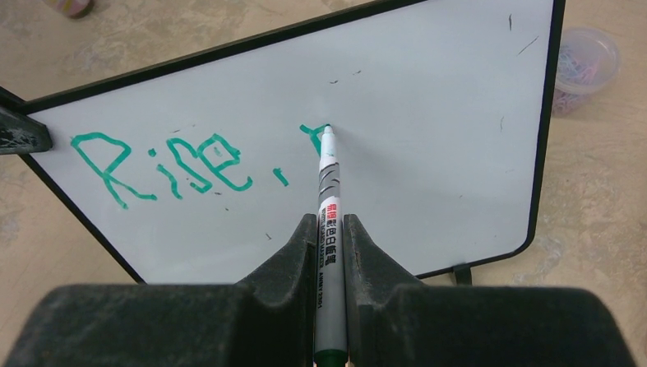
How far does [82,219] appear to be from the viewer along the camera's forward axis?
0.233 m

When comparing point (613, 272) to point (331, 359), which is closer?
point (331, 359)

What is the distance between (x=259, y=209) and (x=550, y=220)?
25.4 cm

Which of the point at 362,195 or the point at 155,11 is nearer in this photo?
the point at 362,195

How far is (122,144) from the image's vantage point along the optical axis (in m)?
0.201

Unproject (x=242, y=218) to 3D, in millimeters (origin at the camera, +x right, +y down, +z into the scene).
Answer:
(-53, 23, 238)

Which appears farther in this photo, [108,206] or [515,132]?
[108,206]

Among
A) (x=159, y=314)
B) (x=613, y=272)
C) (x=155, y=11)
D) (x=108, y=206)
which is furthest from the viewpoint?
(x=155, y=11)

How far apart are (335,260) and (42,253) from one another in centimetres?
39.9

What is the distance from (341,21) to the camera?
0.553 feet

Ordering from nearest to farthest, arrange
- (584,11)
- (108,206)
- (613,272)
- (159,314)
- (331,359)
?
(159,314)
(331,359)
(108,206)
(613,272)
(584,11)

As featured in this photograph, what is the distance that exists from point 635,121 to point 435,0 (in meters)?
0.286

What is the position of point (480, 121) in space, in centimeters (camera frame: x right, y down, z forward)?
(9.0, -3.5, 20.1)

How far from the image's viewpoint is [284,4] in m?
0.415

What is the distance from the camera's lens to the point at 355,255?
0.096 metres

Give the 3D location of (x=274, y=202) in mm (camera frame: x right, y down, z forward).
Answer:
(-31, 12, 231)

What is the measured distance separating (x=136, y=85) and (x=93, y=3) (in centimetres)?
38.6

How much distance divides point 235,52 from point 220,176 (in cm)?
7.6

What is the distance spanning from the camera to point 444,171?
0.221 m

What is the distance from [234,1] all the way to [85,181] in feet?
1.000

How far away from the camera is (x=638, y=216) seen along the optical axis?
29.8 centimetres

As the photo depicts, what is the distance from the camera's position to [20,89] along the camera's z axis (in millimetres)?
439

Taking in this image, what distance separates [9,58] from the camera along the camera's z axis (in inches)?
17.96
